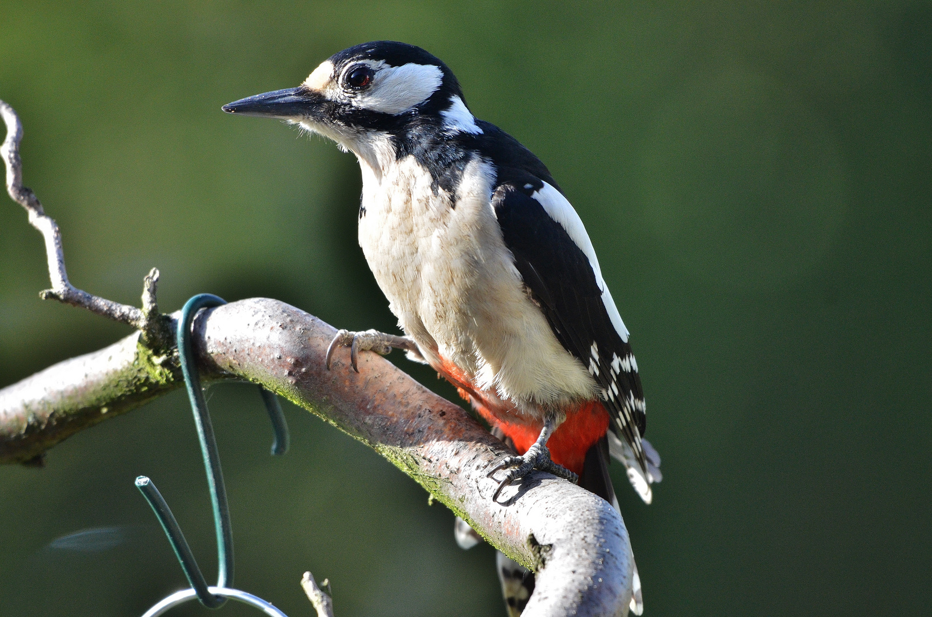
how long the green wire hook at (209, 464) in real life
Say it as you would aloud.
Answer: Seven centimetres.
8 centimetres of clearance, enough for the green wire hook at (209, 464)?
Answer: Yes.
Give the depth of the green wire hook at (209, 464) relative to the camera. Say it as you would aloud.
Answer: Twenty-seven centimetres.
